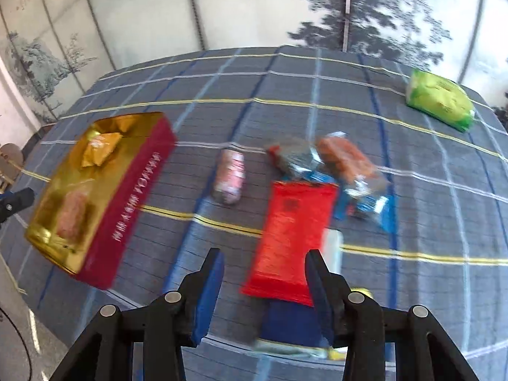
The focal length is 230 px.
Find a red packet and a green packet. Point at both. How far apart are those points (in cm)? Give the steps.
Red packet: pixel (299, 211), depth ≈ 19.5 cm
Green packet: pixel (431, 94), depth ≈ 27.6 cm
Difference across the image ≈ 31.9 cm
Depth difference = 27.6 − 19.5 = 8.1 cm
Total distance = √(difference across the image² + depth difference²) = √(31.9² + 8.1²) = 32.9 cm
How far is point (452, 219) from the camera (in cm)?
20.0
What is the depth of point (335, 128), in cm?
29.4
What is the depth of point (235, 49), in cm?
50.9
